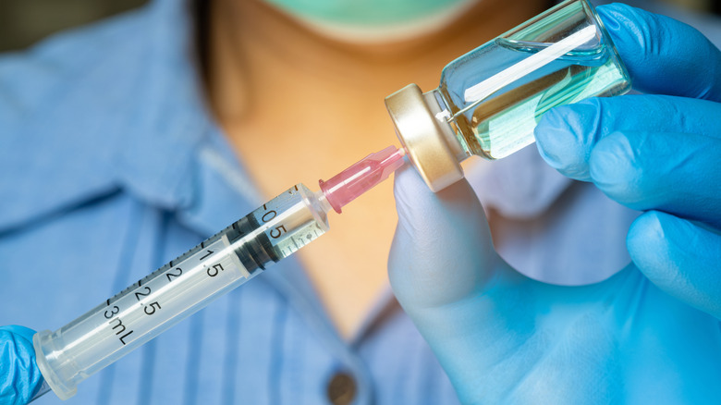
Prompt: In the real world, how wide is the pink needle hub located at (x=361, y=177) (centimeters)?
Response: ~0.6 cm

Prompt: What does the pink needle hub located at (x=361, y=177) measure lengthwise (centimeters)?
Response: ~1.8 cm

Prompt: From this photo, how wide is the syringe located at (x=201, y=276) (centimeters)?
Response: ~1.1 cm

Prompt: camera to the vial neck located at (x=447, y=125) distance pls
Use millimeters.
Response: ~173 mm

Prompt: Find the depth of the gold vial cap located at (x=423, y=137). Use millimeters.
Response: ~167 mm

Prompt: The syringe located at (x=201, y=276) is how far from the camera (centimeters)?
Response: ~19.0 cm

